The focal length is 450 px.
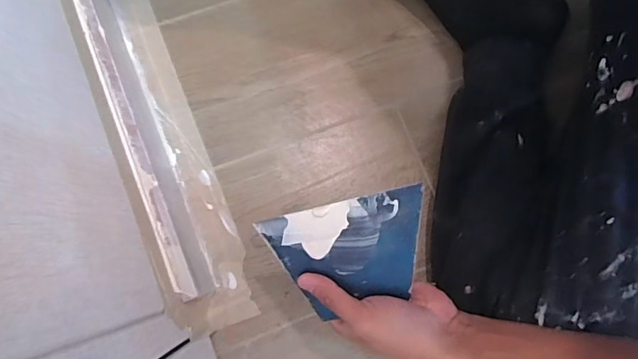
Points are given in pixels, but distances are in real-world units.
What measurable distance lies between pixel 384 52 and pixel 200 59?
0.768 feet

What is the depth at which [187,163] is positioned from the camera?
0.537m

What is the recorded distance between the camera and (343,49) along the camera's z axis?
57.6cm

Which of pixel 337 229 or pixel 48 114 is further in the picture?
pixel 337 229

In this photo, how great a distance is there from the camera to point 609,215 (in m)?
0.386

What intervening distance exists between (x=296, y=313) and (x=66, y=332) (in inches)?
12.12

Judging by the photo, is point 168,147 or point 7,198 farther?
point 168,147

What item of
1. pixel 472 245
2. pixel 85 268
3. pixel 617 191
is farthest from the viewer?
pixel 472 245

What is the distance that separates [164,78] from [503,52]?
402 mm

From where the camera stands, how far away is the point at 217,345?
0.493 meters

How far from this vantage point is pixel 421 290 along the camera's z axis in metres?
0.389

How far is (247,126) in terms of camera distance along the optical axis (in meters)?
0.555

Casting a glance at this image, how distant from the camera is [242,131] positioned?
1.817 ft

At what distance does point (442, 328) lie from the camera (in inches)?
14.26

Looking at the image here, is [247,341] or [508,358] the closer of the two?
[508,358]

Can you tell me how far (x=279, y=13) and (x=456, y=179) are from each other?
1.018 feet

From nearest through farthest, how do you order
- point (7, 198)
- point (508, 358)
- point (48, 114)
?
1. point (7, 198)
2. point (48, 114)
3. point (508, 358)

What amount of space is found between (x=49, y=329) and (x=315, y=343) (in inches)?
13.27

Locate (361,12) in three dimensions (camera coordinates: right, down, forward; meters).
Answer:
(0.057, -0.220, 0.588)

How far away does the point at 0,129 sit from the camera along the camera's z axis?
0.242m

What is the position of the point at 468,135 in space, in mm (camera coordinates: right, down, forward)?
(166, -49, 494)

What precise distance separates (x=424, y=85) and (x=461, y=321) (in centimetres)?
31.2

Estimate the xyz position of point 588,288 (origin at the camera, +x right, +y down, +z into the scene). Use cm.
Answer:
(23.5, 9.5, 38.8)
